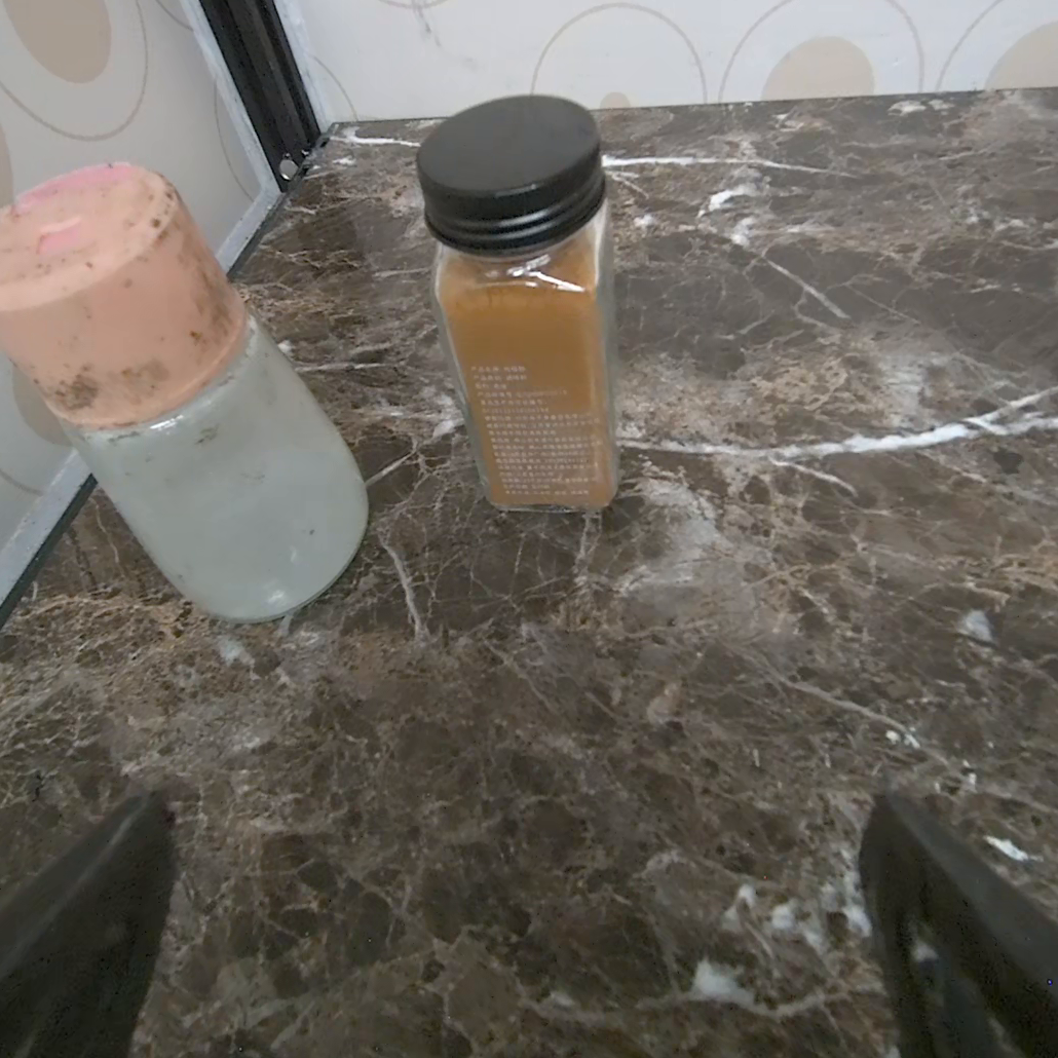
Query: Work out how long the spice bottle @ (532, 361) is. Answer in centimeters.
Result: 10.7 centimeters.
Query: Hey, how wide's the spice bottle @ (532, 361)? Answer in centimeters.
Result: 4.1 centimeters, roughly.
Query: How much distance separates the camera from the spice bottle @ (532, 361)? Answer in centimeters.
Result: Around 17.1 centimeters.
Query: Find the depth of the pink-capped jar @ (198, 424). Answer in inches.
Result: Its depth is about 6.4 inches.
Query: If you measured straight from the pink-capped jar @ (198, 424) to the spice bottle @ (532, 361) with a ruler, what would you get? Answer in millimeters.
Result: Approximately 80 millimeters.
